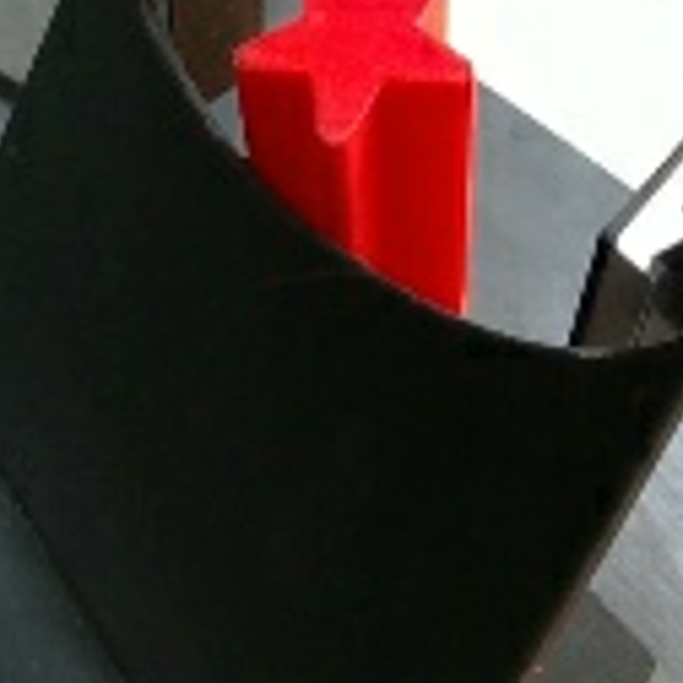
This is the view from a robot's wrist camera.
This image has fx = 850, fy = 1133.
Checking: how far is the point at (382, 664) from my camera right now? about 10.4 cm
Find the distance between the point at (235, 355) and the camera. about 12.2 cm
I need the actual distance from the point at (582, 51) to the point at (382, 664), not the on-screen one. about 52.8 cm
Can you tell how far the point at (533, 631) is from the camera? about 9.6 cm
What's the depth to the point at (13, 257)? about 15.0 cm
